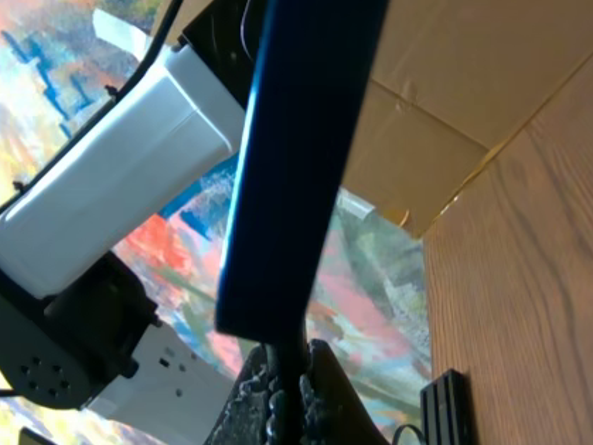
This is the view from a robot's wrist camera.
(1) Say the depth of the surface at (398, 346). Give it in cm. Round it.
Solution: 108 cm
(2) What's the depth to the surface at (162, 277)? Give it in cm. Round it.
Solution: 111 cm
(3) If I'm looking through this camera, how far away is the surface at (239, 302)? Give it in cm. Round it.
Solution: 7 cm
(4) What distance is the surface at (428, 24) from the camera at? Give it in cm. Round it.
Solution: 67 cm
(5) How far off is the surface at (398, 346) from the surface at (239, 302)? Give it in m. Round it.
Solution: 1.07 m
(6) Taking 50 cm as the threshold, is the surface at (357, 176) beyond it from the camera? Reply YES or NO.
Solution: YES
